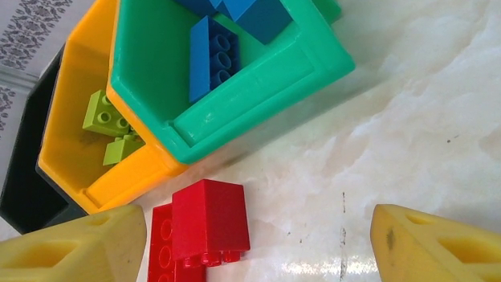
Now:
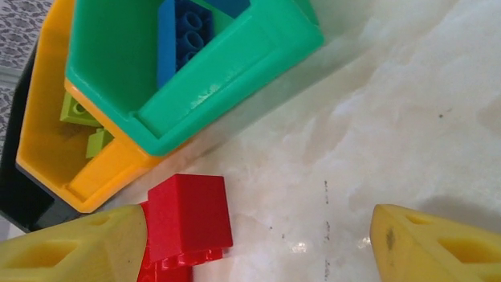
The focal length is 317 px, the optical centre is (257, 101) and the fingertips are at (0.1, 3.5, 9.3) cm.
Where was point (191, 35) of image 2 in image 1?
[221, 55]
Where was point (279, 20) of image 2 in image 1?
[319, 48]
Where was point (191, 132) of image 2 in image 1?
[224, 142]
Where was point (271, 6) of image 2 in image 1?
[314, 36]
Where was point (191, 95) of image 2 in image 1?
[229, 107]
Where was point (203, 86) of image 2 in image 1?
[241, 100]
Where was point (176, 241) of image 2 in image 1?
[200, 241]
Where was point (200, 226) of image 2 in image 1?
[222, 228]
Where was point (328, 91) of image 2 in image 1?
[349, 114]
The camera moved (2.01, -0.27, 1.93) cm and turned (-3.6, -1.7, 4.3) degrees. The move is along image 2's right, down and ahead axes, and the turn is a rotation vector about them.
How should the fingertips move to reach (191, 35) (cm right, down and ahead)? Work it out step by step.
Same point in image 1: (221, 55)
Lens distortion: small
With the camera's turn undone = (221, 55) rotated by (3.6, 1.7, -4.3) degrees = (226, 37)
Shift in x = 226 - 191 = 35 px
Pixels from centre = 226 - 257 = -31 px
Depth = (focal length × move right - pixels from centre × move ahead) / shift = (317 × 2.01 - (-31) × 1.93) / 35 = (637.17 - (-59.83)) / 35 = 697 / 35 = 19.9 cm
Right of the camera = (x - centre x) × depth / focal length = (191 - 257) × 19.9 / 317 = -4.1 cm
Down from the camera = (y - centre y) × depth / focal length = (35 - 101) × 19.9 / 317 = -4.1 cm
From the fingertips = (right, down, depth) - fingertips = (-4.1, -4.1, 19.9) - (0.1, 3.5, 9.3) = (-4.2, -7.6, 10.6) cm
Would the fingertips close on that exact spot? no
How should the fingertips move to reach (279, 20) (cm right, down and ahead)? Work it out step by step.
Same point in image 1: (319, 48)
Lens distortion: small
With the camera's turn undone = (319, 48) rotated by (3.6, 1.7, -4.3) degrees = (325, 22)
Shift in x = 325 - 279 = 46 px
Pixels from centre = 325 - 257 = 68 px
Depth = (focal length × move right - pixels from centre × move ahead) / shift = (317 × 2.01 - 68 × 1.93) / 46 = (637.17 - 131.24) / 46 = 505.93 / 46 = 11.0 cm
Right of the camera = (x - centre x) × depth / focal length = (279 - 257) × 11.0 / 317 = 0.8 cm
Down from the camera = (y - centre y) × depth / focal length = (20 - 101) × 11.0 / 317 = -2.8 cm
From the fingertips = (right, down, depth) - fingertips = (0.8, -2.8, 11.0) - (0.1, 3.5, 9.3) = (0.7, -6.3, 1.7) cm
Would the fingertips close on that exact spot? no
